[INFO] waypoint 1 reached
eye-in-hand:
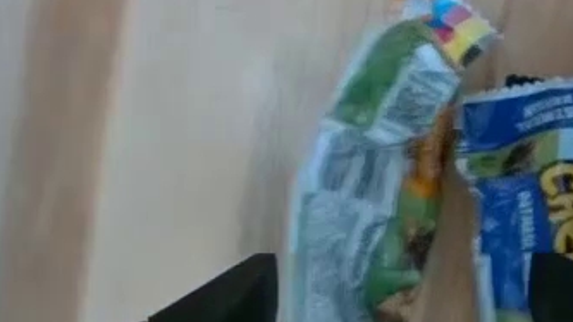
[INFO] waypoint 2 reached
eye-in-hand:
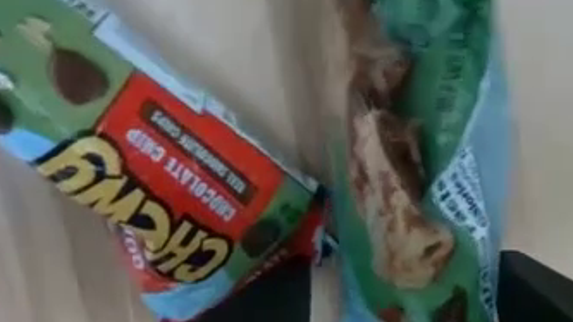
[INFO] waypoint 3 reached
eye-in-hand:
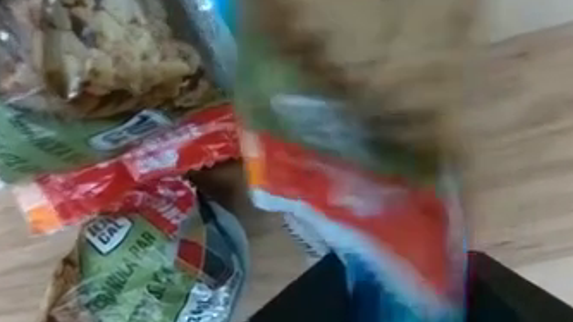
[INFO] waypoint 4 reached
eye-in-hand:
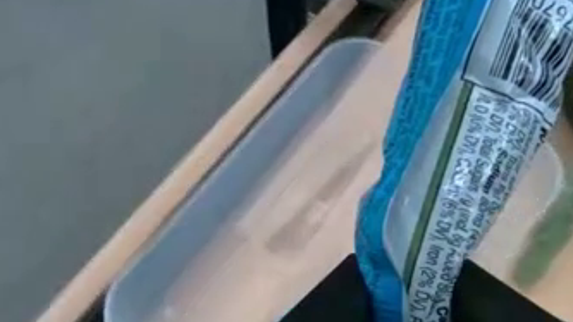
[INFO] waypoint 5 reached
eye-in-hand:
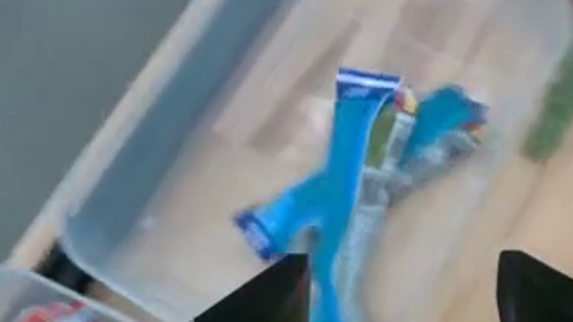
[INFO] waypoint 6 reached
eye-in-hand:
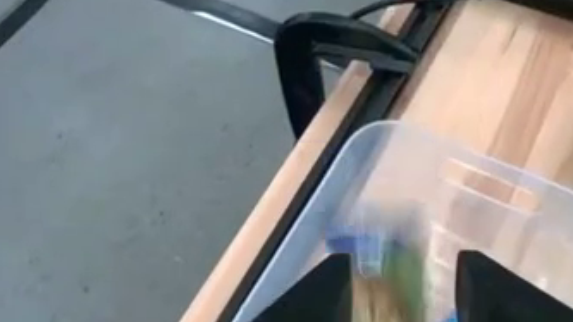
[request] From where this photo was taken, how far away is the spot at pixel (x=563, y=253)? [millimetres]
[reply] 304mm.
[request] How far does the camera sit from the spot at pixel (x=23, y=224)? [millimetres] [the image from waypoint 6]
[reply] 1386mm.
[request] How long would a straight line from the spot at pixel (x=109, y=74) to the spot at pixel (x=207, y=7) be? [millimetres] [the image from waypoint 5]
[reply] 1041mm.
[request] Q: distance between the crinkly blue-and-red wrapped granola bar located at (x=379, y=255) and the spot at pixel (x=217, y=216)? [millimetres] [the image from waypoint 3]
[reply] 31mm.
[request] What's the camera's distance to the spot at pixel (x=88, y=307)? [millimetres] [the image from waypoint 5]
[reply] 252mm.
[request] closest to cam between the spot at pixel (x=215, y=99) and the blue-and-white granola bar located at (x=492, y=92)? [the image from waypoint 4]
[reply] The blue-and-white granola bar located at (x=492, y=92).
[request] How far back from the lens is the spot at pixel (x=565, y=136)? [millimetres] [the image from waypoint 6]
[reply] 344mm.
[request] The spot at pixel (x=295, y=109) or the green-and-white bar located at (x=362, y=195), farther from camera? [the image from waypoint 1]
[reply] The spot at pixel (x=295, y=109).
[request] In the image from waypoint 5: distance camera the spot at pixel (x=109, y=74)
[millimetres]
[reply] 1310mm.
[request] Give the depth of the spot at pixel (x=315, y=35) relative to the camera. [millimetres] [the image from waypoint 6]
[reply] 389mm.
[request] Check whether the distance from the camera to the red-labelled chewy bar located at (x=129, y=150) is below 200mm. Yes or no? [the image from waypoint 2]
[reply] Yes.
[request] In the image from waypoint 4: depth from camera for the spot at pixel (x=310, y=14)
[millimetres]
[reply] 443mm.
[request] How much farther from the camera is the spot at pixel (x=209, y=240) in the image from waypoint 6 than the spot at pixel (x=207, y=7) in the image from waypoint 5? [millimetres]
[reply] 942mm.
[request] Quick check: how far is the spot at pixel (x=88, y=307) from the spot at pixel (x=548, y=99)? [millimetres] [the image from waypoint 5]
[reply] 250mm.
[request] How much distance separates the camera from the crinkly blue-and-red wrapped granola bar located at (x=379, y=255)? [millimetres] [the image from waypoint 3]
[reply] 92mm.
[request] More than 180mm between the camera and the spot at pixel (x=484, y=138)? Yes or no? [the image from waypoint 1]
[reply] No.
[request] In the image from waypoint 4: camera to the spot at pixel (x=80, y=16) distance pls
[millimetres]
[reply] 1523mm.
